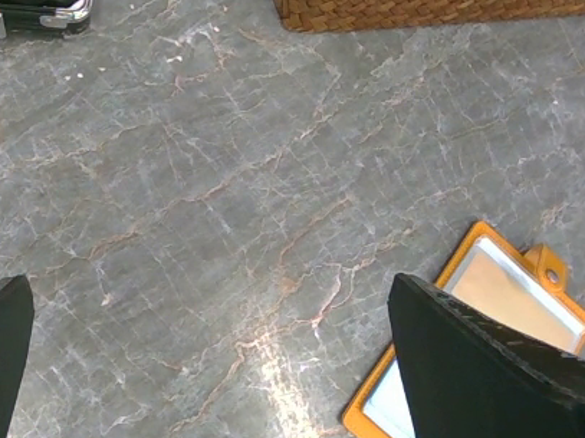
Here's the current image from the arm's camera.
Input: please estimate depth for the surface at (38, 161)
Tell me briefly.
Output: Somewhere near 33.6 cm.
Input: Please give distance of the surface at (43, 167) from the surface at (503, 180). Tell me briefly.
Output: About 29.5 cm, straight-line.
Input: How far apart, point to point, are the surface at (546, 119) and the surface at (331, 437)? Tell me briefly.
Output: Around 26.3 cm.
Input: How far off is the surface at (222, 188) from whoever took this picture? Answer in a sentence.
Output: It's roughly 36.8 cm from the lens.
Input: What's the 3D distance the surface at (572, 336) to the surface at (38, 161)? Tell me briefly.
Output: Best guess: 34.8 cm.
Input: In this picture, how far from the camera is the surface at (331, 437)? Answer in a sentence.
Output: The depth is 36.5 cm.
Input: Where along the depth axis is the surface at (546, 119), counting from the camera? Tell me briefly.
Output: 45.3 cm from the camera.
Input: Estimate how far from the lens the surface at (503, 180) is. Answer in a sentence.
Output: The surface at (503, 180) sits about 43.3 cm away.
